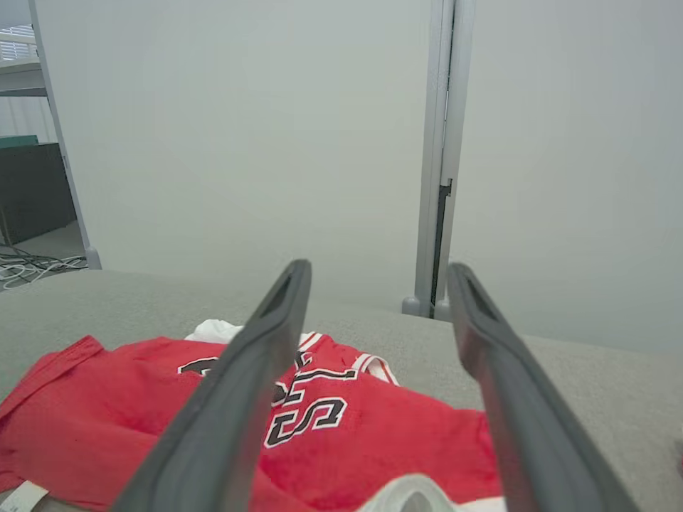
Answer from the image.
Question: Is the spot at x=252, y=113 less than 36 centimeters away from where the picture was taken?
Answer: nope

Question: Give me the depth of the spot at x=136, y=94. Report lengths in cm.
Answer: 82.4

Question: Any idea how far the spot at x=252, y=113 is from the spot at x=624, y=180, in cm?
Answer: 72.5

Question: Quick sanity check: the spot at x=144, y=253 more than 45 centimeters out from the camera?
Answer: yep

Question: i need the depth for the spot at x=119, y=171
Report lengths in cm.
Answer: 91.2

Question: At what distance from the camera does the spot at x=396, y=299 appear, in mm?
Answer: 771

